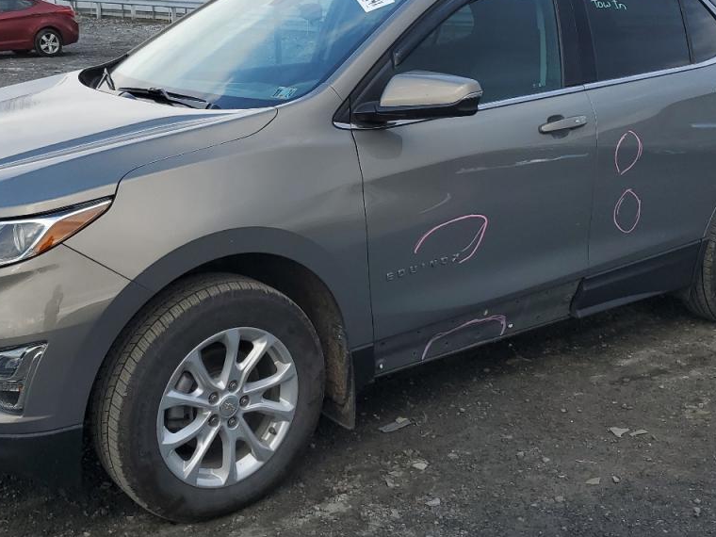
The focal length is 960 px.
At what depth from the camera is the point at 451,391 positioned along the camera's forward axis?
4177mm

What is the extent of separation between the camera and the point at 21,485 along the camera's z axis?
337cm

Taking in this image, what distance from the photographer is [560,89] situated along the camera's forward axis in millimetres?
3948

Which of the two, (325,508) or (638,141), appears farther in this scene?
(638,141)

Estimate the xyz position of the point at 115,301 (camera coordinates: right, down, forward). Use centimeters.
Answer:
(-70, 10, 277)

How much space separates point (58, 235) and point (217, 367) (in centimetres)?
69

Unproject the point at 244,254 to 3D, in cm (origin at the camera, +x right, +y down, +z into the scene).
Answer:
(-37, -4, 309)

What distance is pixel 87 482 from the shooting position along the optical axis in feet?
11.1

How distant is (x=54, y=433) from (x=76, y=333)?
0.31m

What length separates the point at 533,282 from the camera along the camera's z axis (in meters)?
3.90

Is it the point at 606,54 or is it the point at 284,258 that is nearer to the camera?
the point at 284,258

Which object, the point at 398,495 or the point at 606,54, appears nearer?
the point at 398,495

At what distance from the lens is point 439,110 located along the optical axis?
328 cm

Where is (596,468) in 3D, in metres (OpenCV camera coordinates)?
(0.86, 0.72, 3.56)

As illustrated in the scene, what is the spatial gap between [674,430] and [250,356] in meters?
1.80

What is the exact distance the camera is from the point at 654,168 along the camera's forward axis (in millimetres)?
4260

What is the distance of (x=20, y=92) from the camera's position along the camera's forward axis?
411 centimetres

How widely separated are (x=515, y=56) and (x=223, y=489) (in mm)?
2029

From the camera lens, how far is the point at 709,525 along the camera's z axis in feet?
10.5

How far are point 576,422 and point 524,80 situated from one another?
1384 mm

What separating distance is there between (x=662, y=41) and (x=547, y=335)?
151 cm
